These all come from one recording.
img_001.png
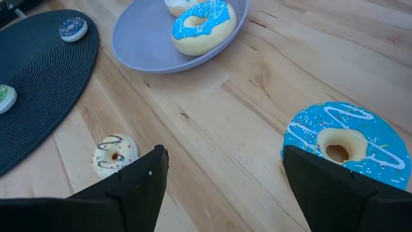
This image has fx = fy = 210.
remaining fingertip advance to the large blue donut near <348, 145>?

4.6 cm.

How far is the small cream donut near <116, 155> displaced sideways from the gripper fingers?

Left by 10.4 cm.

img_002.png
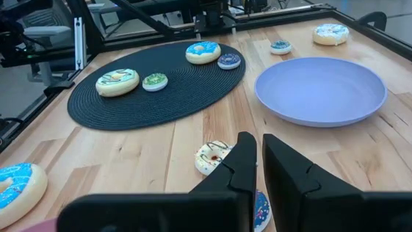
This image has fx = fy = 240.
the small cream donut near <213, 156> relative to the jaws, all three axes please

Left by 3.8 cm, then down by 10.6 cm, then forward by 15.0 cm.

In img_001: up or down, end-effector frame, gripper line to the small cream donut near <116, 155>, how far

Down by 5.6 cm.

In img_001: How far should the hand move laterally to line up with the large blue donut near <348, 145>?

Right by 9.7 cm.

